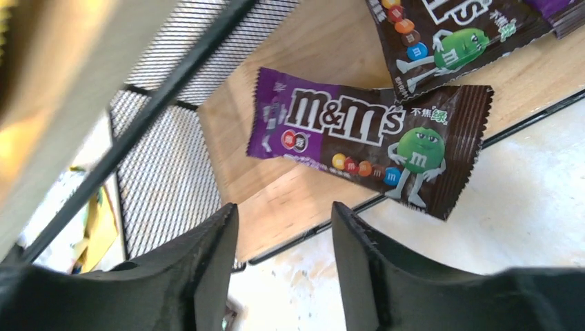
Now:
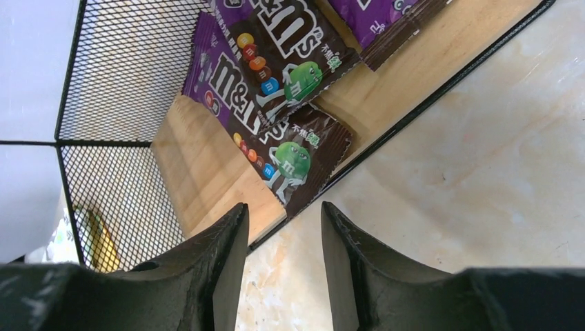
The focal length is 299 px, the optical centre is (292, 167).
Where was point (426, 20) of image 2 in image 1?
out of view
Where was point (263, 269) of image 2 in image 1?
[321, 257]
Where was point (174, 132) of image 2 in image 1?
[234, 97]
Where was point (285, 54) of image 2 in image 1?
[438, 19]
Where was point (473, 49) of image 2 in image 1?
out of view
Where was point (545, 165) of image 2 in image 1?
out of view
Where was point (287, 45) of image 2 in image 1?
[440, 10]
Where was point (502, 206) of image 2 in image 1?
out of view
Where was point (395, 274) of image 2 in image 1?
on the gripper
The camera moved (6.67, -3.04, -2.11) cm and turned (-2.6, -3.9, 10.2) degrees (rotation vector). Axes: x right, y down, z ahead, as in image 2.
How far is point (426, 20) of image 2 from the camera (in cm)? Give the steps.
Same point in image 1: out of view, so can't triangulate
Depth ≈ 11.6 cm
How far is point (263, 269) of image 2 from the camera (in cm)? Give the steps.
Same point in image 1: (321, 257)
Lens distortion: small
With the camera's turn undone = (321, 257) rotated by (2.6, 3.9, -10.2) degrees = (355, 235)
Shift in x = 355 - 263 = 92 px
Pixels from centre = 355 - 292 = 63 px
Depth = (focal length × move right - pixels from centre × move ahead) / shift = (299 × 6.67 - 63 × (-2.11)) / 92 = (1994.33 - (-132.93)) / 92 = 2127.26 / 92 = 23.1 cm
